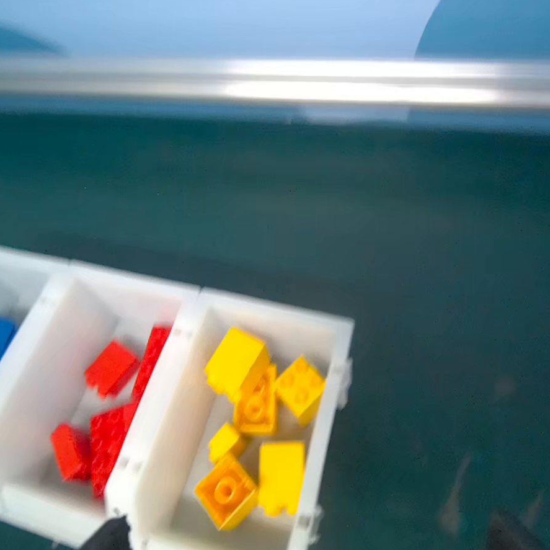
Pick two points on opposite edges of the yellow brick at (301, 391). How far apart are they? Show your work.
Physical span ~ 3.4 cm
Endpoints: (287, 406), (319, 374)
Span in the image = sqrt((319 - 287)**2 + (406 - 374)**2) = 45 px
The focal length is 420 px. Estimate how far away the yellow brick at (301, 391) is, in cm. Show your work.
Depth = focal length * physical span / span in the image = 420 * 3.4 / 45 = 31.7 cm
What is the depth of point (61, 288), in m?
0.342
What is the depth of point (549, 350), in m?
0.355
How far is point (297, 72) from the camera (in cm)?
43.9
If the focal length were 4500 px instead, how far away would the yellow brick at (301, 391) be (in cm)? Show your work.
Depth = focal length * physical span / span in the image = 4500 * 3.4 / 45 = 340.0 cm
